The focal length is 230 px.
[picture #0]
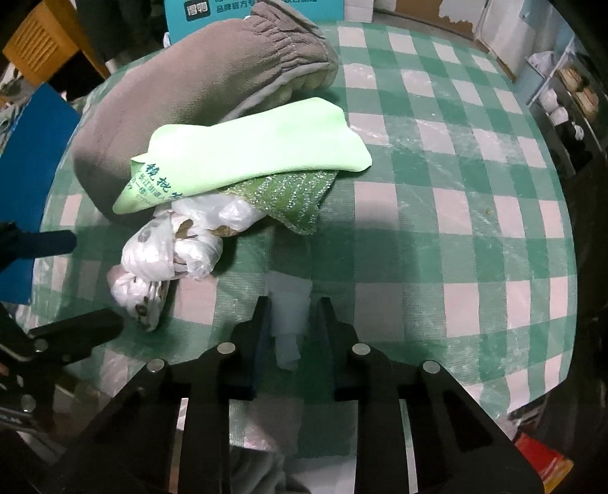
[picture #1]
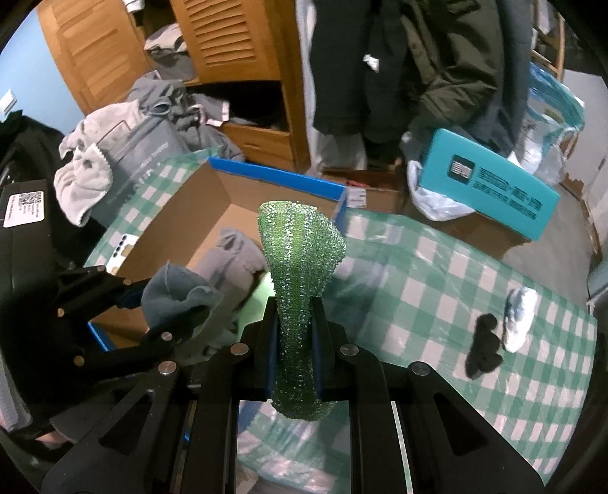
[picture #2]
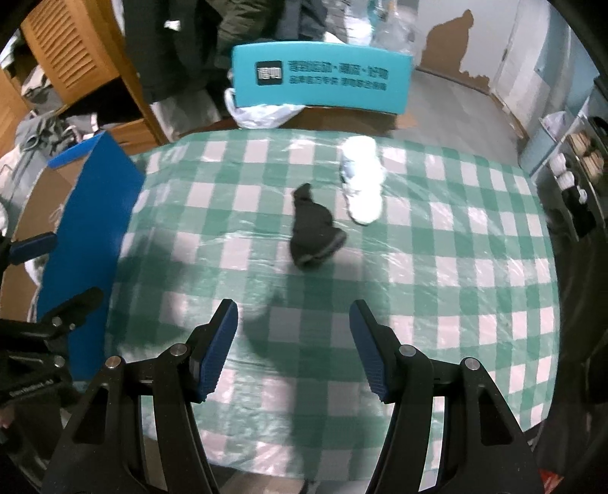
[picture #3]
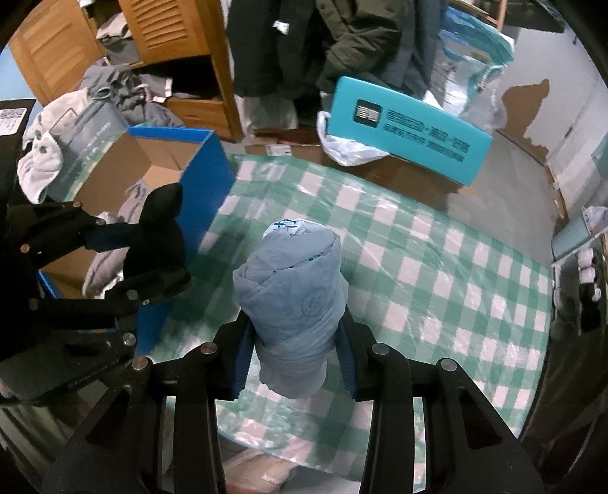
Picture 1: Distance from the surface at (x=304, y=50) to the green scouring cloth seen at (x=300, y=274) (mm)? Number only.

610

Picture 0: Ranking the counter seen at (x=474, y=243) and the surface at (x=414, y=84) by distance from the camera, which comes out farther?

surface at (x=414, y=84)

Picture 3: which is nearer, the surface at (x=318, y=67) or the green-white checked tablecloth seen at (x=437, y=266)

green-white checked tablecloth seen at (x=437, y=266)

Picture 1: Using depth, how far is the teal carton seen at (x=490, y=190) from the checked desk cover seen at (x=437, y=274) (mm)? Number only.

252

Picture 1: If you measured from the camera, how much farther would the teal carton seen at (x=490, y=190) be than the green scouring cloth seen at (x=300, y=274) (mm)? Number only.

224

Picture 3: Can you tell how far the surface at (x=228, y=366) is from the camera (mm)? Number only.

72

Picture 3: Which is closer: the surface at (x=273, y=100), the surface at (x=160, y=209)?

surface at (x=160, y=209)

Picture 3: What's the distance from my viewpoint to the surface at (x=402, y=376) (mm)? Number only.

60

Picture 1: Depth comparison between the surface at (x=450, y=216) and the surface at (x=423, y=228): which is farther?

surface at (x=450, y=216)

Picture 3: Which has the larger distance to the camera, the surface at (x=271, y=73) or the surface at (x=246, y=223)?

surface at (x=271, y=73)

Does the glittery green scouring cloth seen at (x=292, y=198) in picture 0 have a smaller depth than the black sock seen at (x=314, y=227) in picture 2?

yes

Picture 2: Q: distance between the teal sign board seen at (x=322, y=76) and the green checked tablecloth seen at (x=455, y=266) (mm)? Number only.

383

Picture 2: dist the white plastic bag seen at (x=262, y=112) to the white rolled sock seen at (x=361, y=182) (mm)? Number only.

297

